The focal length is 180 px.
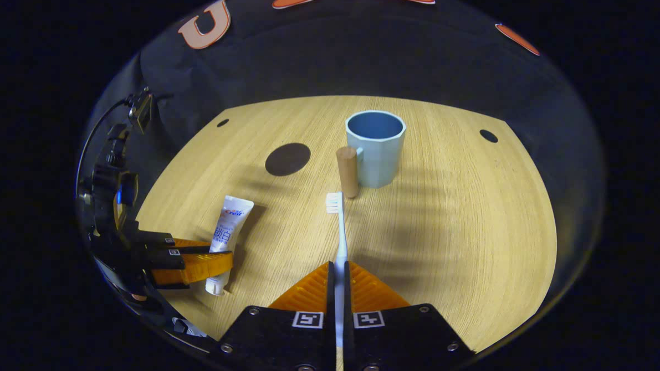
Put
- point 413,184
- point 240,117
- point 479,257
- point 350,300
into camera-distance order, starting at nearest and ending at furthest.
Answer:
point 350,300 < point 479,257 < point 413,184 < point 240,117

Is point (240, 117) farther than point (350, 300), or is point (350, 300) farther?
point (240, 117)

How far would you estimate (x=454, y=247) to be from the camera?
159 mm

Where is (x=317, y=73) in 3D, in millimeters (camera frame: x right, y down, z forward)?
(-39, -363, 412)

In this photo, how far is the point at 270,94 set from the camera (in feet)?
1.728

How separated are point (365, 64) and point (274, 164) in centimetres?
36.6

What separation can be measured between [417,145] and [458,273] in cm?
24.2

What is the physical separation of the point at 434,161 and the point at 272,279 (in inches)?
11.91

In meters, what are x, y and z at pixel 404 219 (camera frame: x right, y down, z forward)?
(0.090, 0.046, 0.198)

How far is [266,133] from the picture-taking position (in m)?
0.382

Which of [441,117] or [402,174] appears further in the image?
[441,117]

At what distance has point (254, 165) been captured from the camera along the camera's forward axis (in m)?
0.308

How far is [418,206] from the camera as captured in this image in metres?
0.204

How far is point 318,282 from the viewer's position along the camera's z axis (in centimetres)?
10.7

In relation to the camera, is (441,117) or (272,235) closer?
(272,235)

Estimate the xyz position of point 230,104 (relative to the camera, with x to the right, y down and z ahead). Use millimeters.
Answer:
(-425, -388, 595)

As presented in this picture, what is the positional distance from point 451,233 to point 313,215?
0.176m

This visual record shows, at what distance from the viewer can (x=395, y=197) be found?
0.219 meters

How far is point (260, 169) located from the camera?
0.298 meters

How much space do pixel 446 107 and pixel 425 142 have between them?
0.820ft

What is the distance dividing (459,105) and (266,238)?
589 mm

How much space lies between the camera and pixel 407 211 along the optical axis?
0.666 feet

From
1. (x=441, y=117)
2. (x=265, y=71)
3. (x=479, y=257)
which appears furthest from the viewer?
(x=265, y=71)
